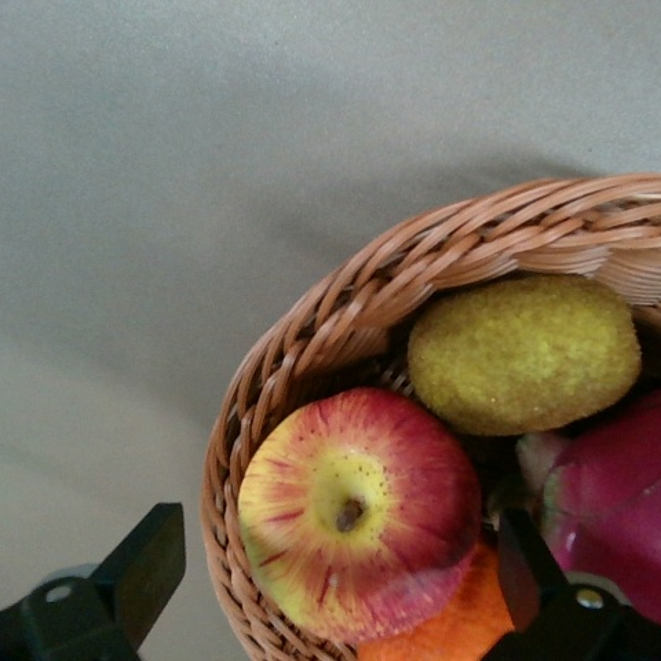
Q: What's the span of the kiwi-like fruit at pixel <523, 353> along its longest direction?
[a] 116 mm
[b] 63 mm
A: b
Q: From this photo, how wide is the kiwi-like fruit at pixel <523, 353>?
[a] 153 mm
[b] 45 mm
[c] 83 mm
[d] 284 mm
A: b
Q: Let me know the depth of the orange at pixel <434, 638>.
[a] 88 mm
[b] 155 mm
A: b
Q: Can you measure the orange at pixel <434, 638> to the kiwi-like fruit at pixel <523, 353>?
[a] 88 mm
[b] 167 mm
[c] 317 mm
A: a
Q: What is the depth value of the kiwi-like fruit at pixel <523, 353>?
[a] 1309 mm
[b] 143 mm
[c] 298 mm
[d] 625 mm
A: b
